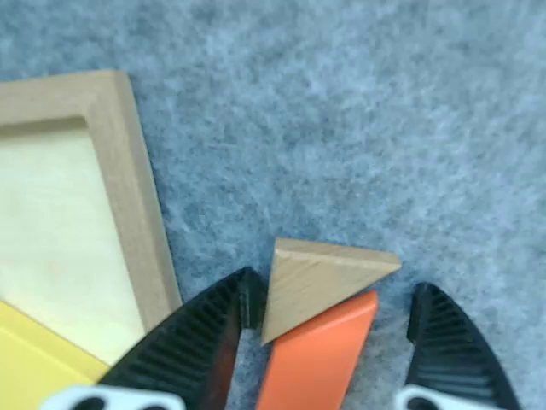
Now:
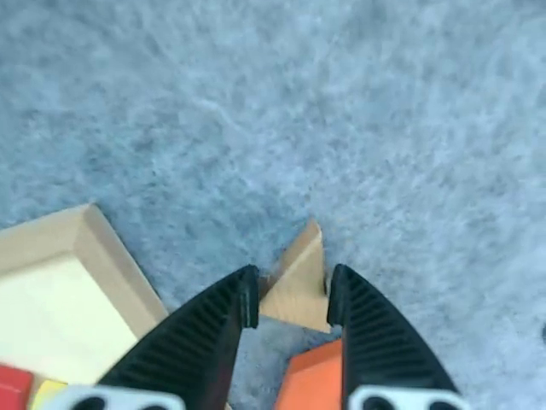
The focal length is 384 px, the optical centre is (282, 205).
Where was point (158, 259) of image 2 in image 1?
[177, 164]
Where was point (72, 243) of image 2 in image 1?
[88, 105]
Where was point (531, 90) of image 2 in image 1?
out of view
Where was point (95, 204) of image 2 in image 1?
[127, 74]
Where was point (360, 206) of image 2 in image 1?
[427, 145]
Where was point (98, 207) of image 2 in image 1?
[130, 79]
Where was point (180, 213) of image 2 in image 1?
[219, 108]
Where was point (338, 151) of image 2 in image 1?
[419, 68]
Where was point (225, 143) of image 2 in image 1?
[295, 29]
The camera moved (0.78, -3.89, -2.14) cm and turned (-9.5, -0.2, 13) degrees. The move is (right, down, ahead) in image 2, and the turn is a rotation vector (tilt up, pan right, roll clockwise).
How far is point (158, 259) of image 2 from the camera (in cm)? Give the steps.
Match in image 1: (177, 164)
Lens distortion: small
Without the rotation = (177, 164) rotated by (9.5, 0.2, -13) degrees = (162, 124)
Shift in y = 124 - 259 = -135 px
Pixels from centre = 124 - 205 = -81 px
Depth = (focal length · move down - pixels from centre · move ahead) / shift = (384 · (-3.89) - (-81) · (-2.14)) / (-135) = (-1493.76 - 173.34) / (-135) = -1667.1 / (-135) = 12.3 cm
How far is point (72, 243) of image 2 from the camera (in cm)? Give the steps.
Match in image 1: (88, 105)
Lens distortion: small
Without the rotation = (88, 105) rotated by (9.5, 0.2, -13) degrees = (54, 84)
Shift in y = 84 - 243 = -159 px
Pixels from centre = 84 - 205 = -121 px
Depth = (focal length · move down - pixels from centre · move ahead) / shift = (384 · (-3.89) - (-121) · (-2.14)) / (-159) = (-1493.76 - 258.94) / (-159) = -1752.7 / (-159) = 11.0 cm
